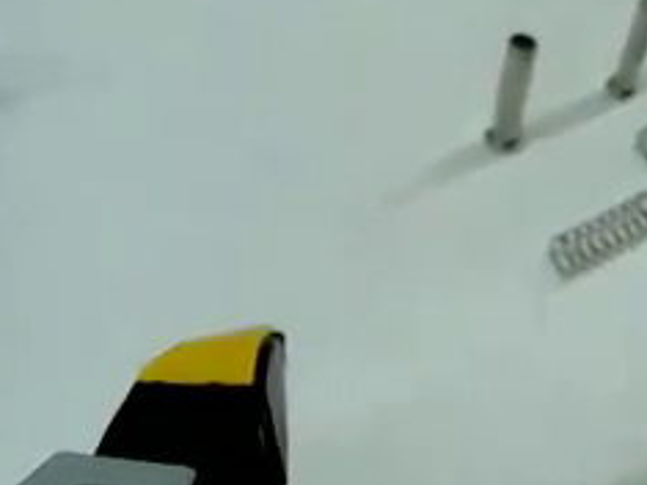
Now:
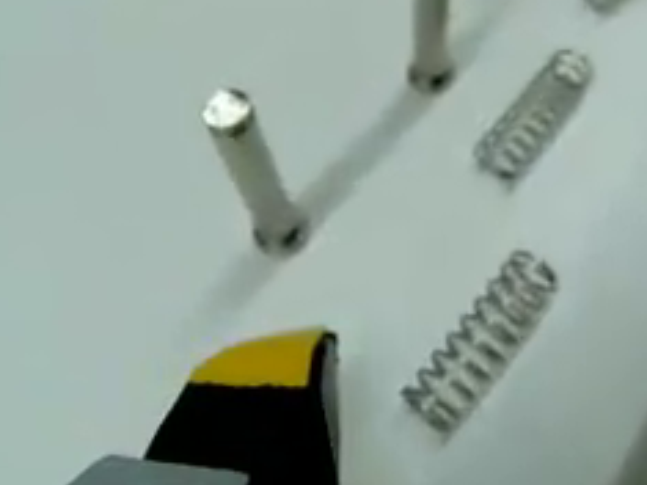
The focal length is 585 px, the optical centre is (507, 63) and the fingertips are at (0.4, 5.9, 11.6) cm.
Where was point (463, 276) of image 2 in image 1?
[609, 196]
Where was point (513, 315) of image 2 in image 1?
[630, 228]
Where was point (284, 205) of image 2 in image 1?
[517, 121]
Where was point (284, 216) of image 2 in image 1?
[513, 129]
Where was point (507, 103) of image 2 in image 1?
out of view
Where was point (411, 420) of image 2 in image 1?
[546, 264]
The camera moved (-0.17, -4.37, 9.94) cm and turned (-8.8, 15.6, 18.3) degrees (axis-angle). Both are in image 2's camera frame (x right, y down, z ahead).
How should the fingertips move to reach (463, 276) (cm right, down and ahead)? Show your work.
Same point in image 1: (609, 196)
Lens distortion: small
With the camera's turn undone = (609, 196) rotated by (8.8, -15.6, -18.3) degrees = (472, 91)
Disparity in y = 91 - 276 = -185 px
Pixels from centre = 91 - 63 = 28 px
Depth = (focal length * move down - pixels from centre * move ahead) / disparity = (585 * (-4.37) - 28 * 9.94) / (-185) = (-2556.45 - 278.32) / (-185) = -2834.77 / (-185) = 15.3 cm
Right of the camera: about -1.2 cm
Down from the camera: about 5.9 cm
From the fingertips = (right, down, depth) - fingertips = (-1.2, 5.9, 15.3) - (0.4, 5.9, 11.6) = (-1.6, 0.0, 3.7) cm
Between the fingers? no
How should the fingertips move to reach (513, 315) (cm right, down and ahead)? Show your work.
Same point in image 1: (630, 228)
Lens distortion: noticeable, but triangulation still works here
With the camera's turn undone = (630, 228) rotated by (8.8, -15.6, -18.3) degrees = (499, 113)
Disparity in y = 113 - 315 = -202 px
Pixels from centre = 113 - 63 = 50 px
Depth = (focal length * move down - pixels from centre * move ahead) / disparity = (585 * (-4.37) - 50 * 9.94) / (-202) = (-2556.45 - 497) / (-202) = -3053.45 / (-202) = 15.1 cm
Right of the camera: about 0.2 cm
Down from the camera: about 7.0 cm
From the fingertips = (right, down, depth) - fingertips = (0.2, 7.0, 15.1) - (0.4, 5.9, 11.6) = (-0.2, 1.1, 3.5) cm
Between the fingers? no
